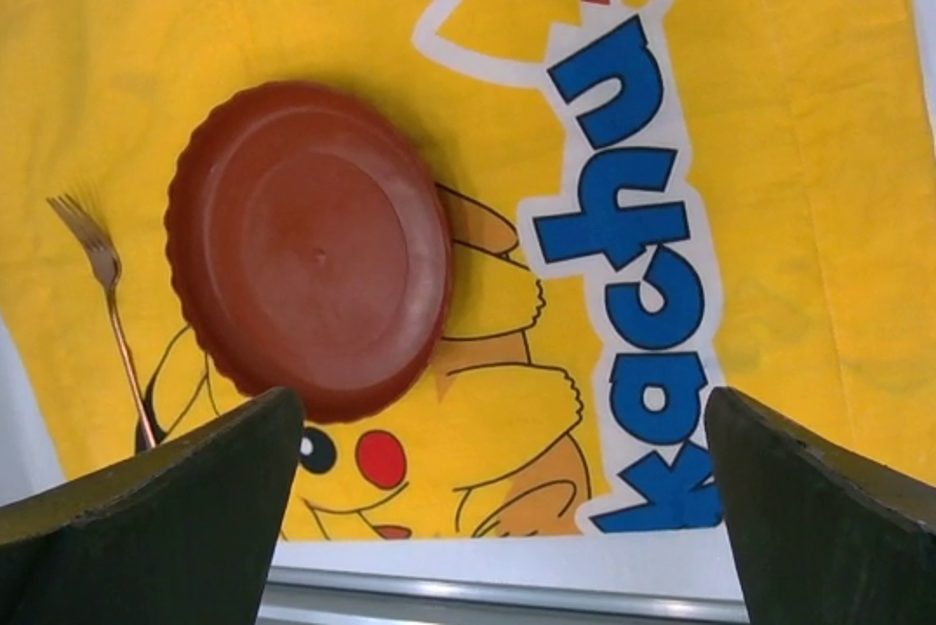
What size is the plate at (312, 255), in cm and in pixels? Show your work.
Physical size ≈ 17.3 cm
Edge pixels: (308, 82), (308, 416)
Apparent size = 416 − 82 = 334 px
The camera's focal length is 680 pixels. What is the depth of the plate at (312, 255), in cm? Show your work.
Distance from the camera = focal length × physical size ÷ apparent size = 680 × 17.3 ÷ 334 = 35.2 cm
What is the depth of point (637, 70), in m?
0.28
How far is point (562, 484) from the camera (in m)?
0.34
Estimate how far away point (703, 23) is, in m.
0.27
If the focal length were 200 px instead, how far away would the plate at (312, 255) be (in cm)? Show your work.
Distance from the camera = focal length × physical size ÷ apparent size = 200 × 17.3 ÷ 334 = 10.4 cm
